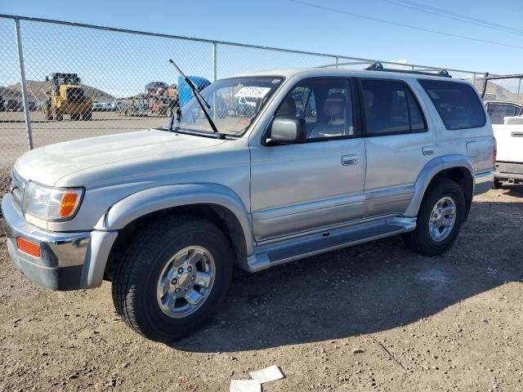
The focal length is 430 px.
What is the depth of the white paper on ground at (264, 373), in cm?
270.9
